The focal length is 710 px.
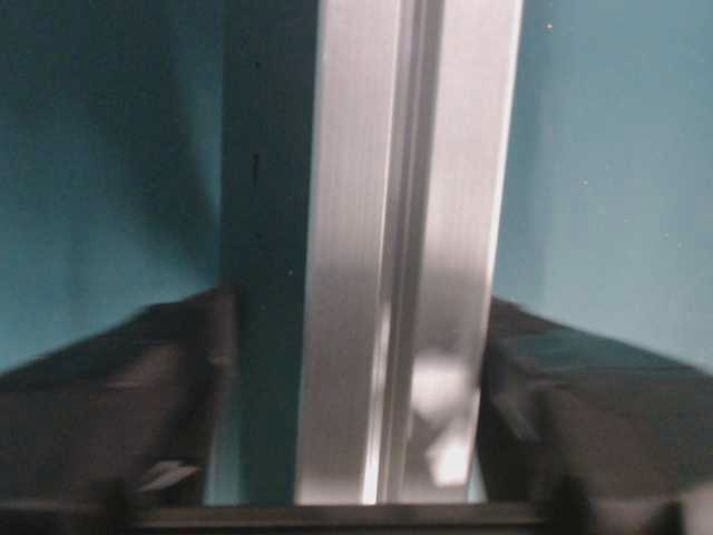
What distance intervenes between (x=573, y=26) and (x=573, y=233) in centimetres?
4.6

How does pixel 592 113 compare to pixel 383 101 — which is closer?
pixel 383 101

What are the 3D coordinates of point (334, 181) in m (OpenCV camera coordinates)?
(-0.001, -0.012, 0.101)

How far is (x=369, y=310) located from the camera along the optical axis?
0.345ft

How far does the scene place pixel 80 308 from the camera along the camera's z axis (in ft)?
0.494

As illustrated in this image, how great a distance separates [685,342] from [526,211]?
5.2 cm

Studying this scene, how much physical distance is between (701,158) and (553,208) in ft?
0.116

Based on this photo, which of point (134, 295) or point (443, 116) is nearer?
point (443, 116)

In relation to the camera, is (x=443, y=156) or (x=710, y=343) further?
(x=710, y=343)

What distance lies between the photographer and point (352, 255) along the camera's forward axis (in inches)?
4.07

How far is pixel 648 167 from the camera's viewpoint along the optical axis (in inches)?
6.29

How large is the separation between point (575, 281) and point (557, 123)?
0.121 ft

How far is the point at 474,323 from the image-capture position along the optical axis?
4.26 inches

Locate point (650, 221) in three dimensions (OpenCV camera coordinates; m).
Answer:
(0.071, -0.010, 0.163)

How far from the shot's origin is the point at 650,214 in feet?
0.533

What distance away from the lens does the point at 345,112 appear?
10.0 centimetres

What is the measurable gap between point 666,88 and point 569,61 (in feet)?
0.076

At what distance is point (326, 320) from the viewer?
104 mm

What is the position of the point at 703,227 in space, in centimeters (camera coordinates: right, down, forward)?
(8.4, -0.8, 16.4)

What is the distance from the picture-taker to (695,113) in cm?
15.8
